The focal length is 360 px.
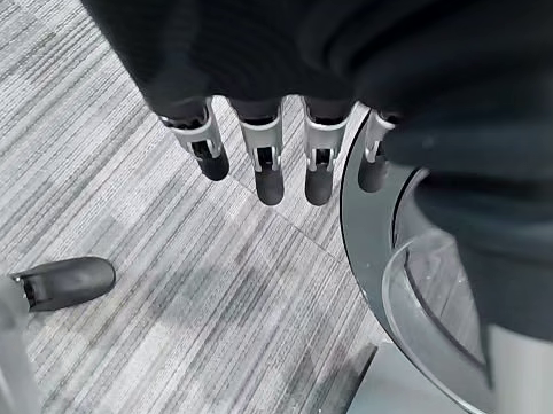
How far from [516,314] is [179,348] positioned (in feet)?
1.985

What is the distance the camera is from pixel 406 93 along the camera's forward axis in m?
0.062

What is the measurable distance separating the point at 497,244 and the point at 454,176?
0.046ft

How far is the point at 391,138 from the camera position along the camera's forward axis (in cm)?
7.3

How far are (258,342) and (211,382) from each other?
4.12 inches

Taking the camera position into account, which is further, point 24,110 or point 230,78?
point 24,110

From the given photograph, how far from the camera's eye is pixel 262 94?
0.090 m

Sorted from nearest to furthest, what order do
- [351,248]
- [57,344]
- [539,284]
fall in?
1. [539,284]
2. [351,248]
3. [57,344]

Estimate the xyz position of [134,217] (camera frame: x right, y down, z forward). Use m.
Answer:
(-0.229, 0.019, 0.603)

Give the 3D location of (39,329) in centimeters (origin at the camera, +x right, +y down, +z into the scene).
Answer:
(-33.9, 17.8, 52.5)

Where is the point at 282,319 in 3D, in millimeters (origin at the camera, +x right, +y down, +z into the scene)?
(13, 218, 671)

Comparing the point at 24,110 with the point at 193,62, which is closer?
the point at 193,62

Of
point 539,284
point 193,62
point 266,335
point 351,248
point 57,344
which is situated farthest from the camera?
point 266,335

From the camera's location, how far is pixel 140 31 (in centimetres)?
7.2

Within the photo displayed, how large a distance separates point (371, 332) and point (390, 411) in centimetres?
23.6

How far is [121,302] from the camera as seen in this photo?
1.870 ft

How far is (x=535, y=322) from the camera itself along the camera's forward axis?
61 millimetres

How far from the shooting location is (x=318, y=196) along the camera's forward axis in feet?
0.636

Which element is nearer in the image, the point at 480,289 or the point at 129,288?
the point at 480,289

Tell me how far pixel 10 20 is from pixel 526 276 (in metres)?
0.749

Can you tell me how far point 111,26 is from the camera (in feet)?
0.238

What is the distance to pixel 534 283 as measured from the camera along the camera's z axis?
2.27 inches

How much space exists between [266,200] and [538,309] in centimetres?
15.3
